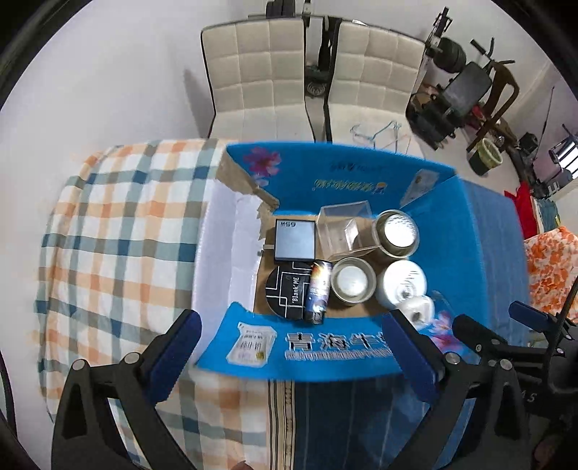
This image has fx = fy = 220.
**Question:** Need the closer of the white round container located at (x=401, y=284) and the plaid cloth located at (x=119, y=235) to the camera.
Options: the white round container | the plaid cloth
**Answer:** the white round container

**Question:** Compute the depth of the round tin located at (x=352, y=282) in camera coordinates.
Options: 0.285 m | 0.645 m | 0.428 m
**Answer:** 0.285 m

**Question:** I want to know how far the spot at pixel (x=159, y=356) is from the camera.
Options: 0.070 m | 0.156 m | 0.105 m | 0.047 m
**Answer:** 0.070 m

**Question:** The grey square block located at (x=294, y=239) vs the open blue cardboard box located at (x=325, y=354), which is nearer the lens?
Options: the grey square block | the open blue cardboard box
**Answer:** the open blue cardboard box

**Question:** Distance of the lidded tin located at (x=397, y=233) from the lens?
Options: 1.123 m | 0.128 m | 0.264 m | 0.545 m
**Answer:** 0.264 m

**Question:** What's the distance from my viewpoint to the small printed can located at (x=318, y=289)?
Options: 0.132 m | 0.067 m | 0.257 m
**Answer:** 0.257 m

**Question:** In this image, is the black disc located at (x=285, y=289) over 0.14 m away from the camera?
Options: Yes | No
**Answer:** Yes

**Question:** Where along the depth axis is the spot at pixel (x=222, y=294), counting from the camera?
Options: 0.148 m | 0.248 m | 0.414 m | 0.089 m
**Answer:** 0.248 m

